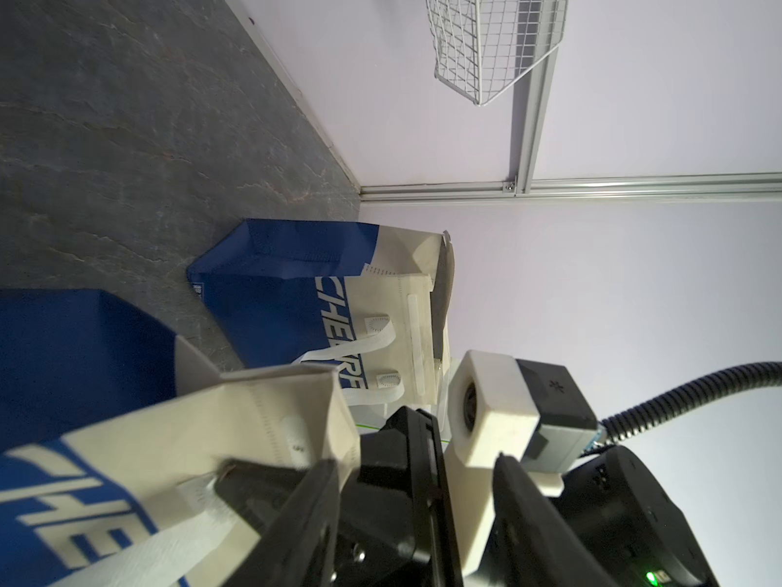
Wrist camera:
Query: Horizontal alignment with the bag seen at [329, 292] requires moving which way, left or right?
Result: Left.
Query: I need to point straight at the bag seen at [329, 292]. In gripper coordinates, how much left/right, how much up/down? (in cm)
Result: 7.8 cm left; 6.0 cm down.
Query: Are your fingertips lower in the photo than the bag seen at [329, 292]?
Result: Yes.
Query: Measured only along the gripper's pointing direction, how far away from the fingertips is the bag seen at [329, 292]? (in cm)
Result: About 22.4 cm.
